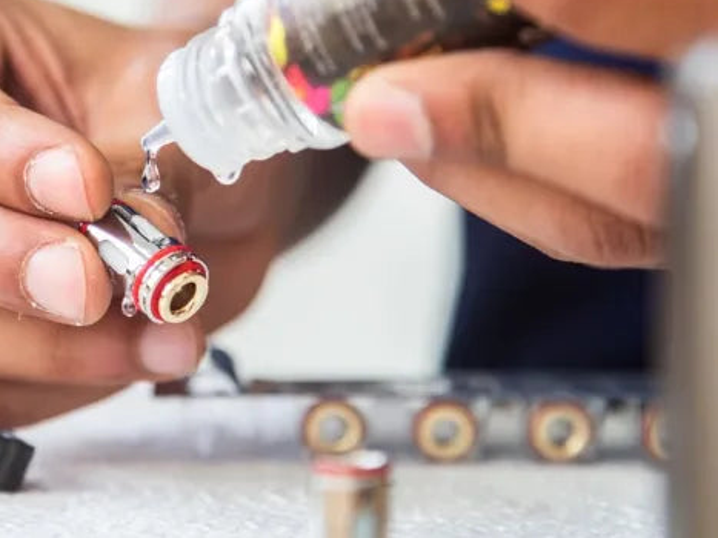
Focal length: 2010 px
Point (69, 71) is more remote from the camera than point (443, 111) by 136 mm.
Along the camera's viewing axis, the vape coil near (149, 266) is 302 mm out.
distance from point (325, 54) to the vape coil near (149, 266) is roughly 54 mm
Relative to the camera, point (325, 54) sits at a depth of 264 mm.
In this image, the depth of point (163, 311) is roughly 303 mm.
As the crow flies, point (69, 71) to point (443, 111) is 150 mm.
